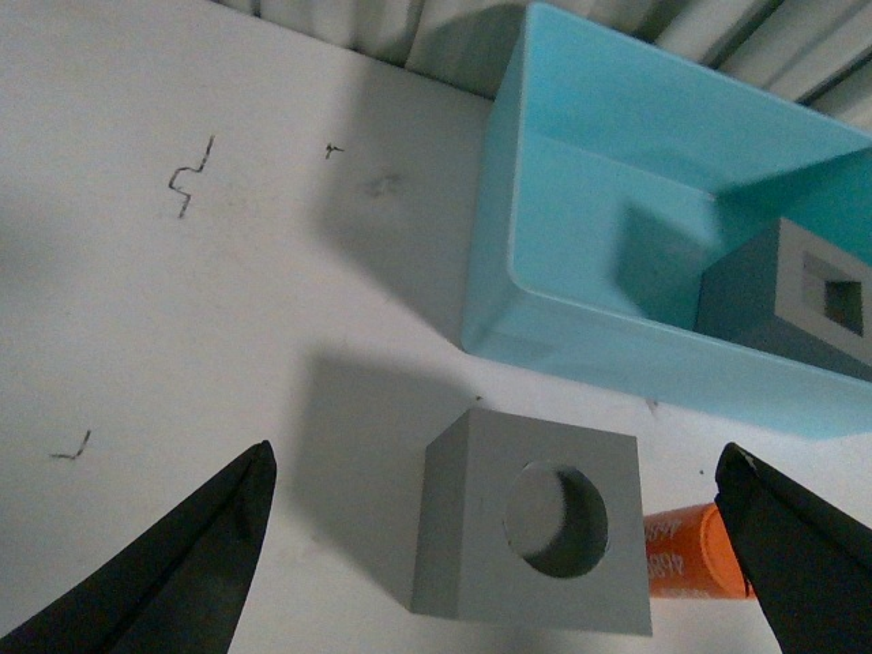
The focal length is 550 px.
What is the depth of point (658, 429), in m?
0.377
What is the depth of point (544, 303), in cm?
26.6
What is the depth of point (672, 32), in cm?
38.6
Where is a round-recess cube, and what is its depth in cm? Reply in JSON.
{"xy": [534, 534], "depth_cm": 24.4}
